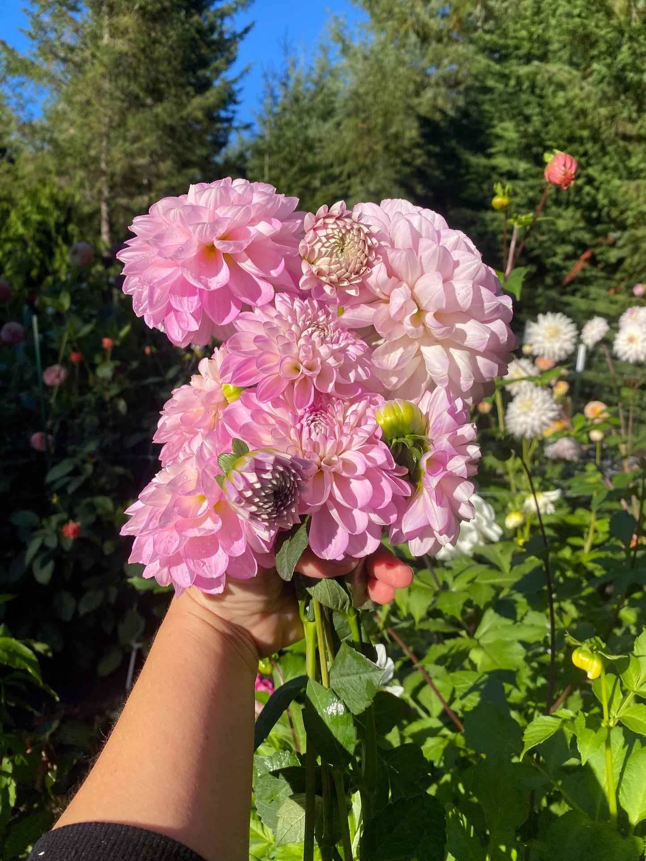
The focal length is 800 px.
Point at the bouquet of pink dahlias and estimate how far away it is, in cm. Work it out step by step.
Location: (312, 379)
Opposite edges: (253, 575), (367, 203)
Apparent span = sqrt((367 - 253)**2 + (575 - 203)**2) = 389 px
Physical span ~ 23.2 cm
Depth = focal length * physical span / apparent span = 800 * 23.2 / 389 = 47.7 cm
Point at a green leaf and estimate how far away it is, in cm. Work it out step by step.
Location: (329, 725)
Opposite edges: (310, 678), (345, 765)
Apparent span = sqrt((345 - 310)**2 + (765 - 678)**2) = 94 px
Physical span ~ 5.9 cm
Depth = focal length * physical span / apparent span = 800 * 5.9 / 94 = 50.2 cm
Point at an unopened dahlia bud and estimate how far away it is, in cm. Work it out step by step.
Location: (336, 253)
Opposite edges: (332, 298), (339, 200)
Apparent span = sqrt((339 - 332)**2 + (298 - 200)**2) = 98 px
Physical span ~ 5.7 cm
Depth = focal length * physical span / apparent span = 800 * 5.7 / 98 = 46.5 cm
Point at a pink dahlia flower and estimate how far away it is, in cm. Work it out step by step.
Location: (432, 307)
Opposite edges: (391, 200), (469, 402)
Apparent span = sqrt((469 - 391)**2 + (402 - 200)**2) = 217 px
Physical span ~ 13.1 cm
Depth = focal length * physical span / apparent span = 800 * 13.1 / 217 = 48.3 cm
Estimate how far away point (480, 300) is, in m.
0.48
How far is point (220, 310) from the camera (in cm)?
49.4
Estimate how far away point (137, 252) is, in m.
0.50
